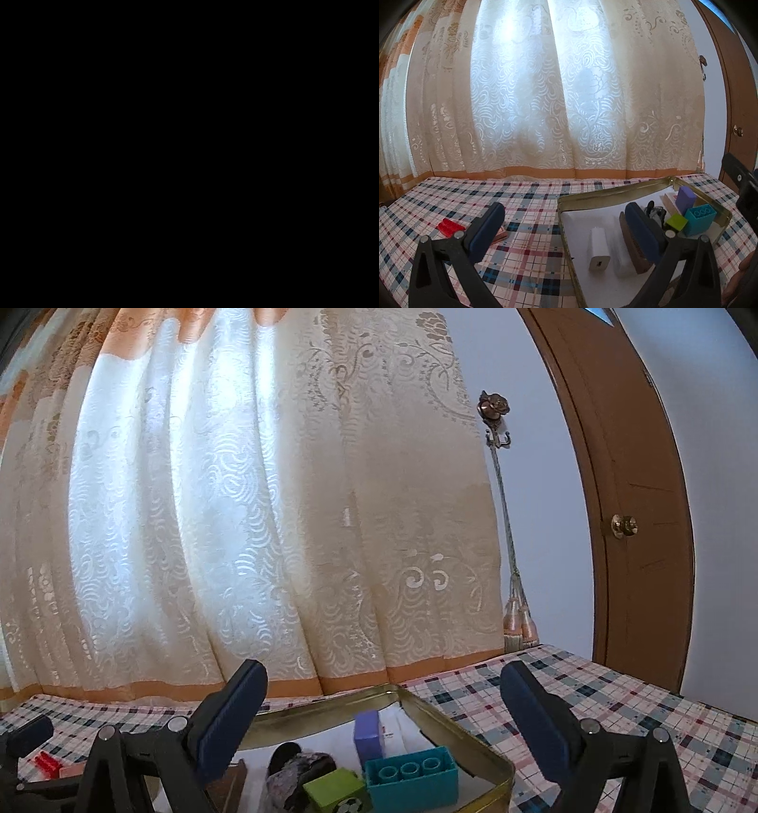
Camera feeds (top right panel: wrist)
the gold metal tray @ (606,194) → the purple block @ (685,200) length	152 millimetres.
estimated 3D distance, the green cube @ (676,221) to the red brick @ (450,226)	384 millimetres.
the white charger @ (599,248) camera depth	138 millimetres.
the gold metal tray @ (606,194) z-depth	261 millimetres.
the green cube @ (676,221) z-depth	162 millimetres.
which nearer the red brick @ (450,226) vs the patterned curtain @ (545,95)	The red brick.
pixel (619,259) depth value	140 millimetres.
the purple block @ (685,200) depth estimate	172 millimetres.
